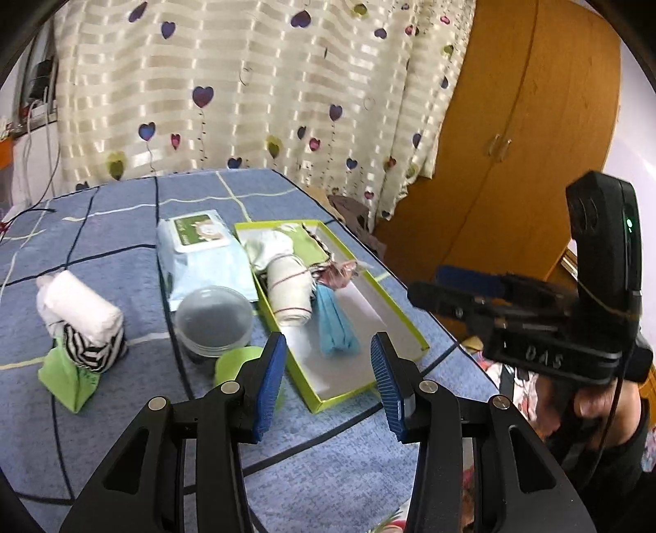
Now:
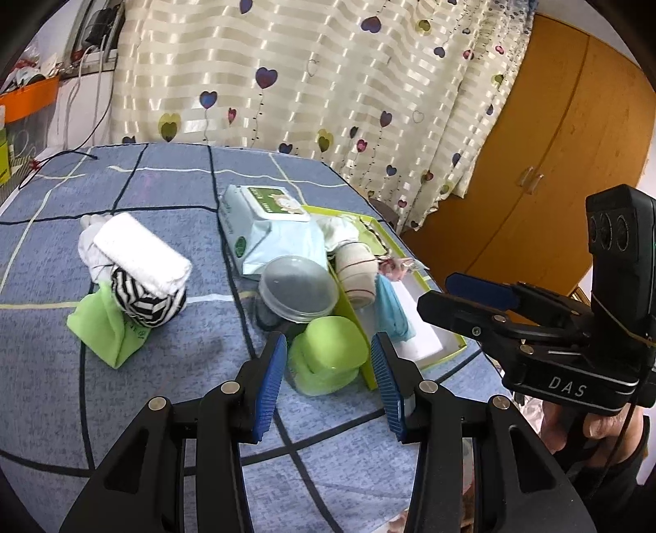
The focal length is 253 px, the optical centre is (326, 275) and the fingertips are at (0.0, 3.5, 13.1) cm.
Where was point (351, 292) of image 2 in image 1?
[281, 312]
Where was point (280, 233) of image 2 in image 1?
[198, 264]
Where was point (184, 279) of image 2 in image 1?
[118, 326]
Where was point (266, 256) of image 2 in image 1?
[186, 290]
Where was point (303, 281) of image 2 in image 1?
[215, 313]
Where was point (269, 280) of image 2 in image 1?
[182, 318]
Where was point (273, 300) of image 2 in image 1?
[186, 339]
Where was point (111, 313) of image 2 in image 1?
[66, 364]
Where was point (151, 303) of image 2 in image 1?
[95, 352]
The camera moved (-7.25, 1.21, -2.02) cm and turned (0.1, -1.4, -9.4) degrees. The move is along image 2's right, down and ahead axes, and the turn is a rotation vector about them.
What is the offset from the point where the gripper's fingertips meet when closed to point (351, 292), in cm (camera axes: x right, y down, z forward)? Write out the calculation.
Same point in image 1: (281, 312)
Lens distortion: small
Corrected for the turn = (281, 312) rotated by (-0.1, 1.4, 9.4) degrees = (282, 305)
Parallax in x = 282 - 351 = -69 px
Pixels from centre = 282 - 326 = -44 px
Depth = (focal length * move right - pixels from centre * move ahead) / parallax = (253 * (-7.25) - (-44) * (-2.02)) / (-69) = (-1834.25 - 88.88) / (-69) = -1923.13 / (-69) = 27.9 cm
Right of the camera = (x - centre x) * depth / focal length = (351 - 326) * 27.9 / 253 = 2.8 cm
Down from the camera = (y - centre y) * depth / focal length = (292 - 275) * 27.9 / 253 = 1.9 cm
Offset = (right, down, depth) - fingertips = (2.8, 1.9, 27.9) - (0.0, 3.5, 13.1) = (2.8, -1.6, 14.8) cm
Would the fingertips close on that exact spot? no
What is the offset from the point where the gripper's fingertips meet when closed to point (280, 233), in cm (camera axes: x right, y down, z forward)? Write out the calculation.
Same point in image 1: (198, 264)
Lens distortion: too large to triangulate
Depth ~ 25.2 cm
Right of the camera = (x - centre x) * depth / focal length = (280 - 326) * 25.2 / 253 = -4.6 cm
Down from the camera = (y - centre y) * depth / focal length = (233 - 275) * 25.2 / 253 = -4.2 cm
Offset = (right, down, depth) - fingertips = (-4.6, -4.2, 25.2) - (0.0, 3.5, 13.1) = (-4.6, -7.7, 12.1) cm
Would the fingertips close on that exact spot? no
